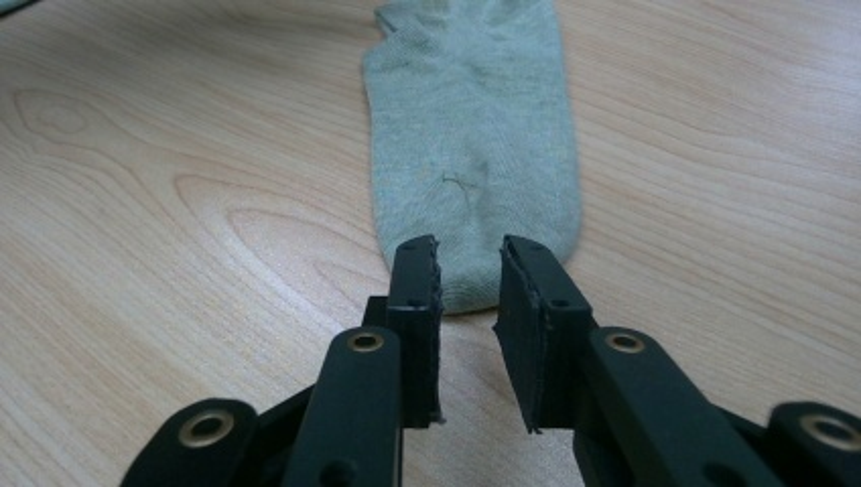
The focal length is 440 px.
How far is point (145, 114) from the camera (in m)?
0.18
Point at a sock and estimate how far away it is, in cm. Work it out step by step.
Pixel: (474, 151)
Opposite edges: (372, 160), (573, 146)
Size in the image = √((573 − 372)² + (160 − 146)²) = 201 px
True size ≈ 7.5 cm
Distance = focal length × true size / size in the image = 440 × 7.5 / 201 = 16.4 cm
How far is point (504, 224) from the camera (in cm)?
14.6
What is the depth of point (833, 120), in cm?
17.5
